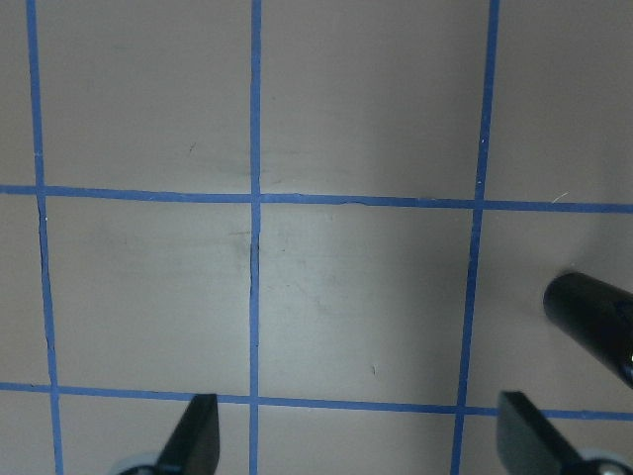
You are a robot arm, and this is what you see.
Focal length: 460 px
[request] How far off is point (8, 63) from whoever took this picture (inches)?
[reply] roughly 19.2 inches
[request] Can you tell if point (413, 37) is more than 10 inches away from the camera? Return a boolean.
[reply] true
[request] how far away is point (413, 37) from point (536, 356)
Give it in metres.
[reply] roughly 0.374 metres
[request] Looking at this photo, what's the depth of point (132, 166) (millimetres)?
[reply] roughly 500 millimetres
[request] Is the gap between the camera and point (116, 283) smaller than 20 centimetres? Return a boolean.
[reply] false
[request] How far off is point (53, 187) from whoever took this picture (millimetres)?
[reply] roughly 508 millimetres
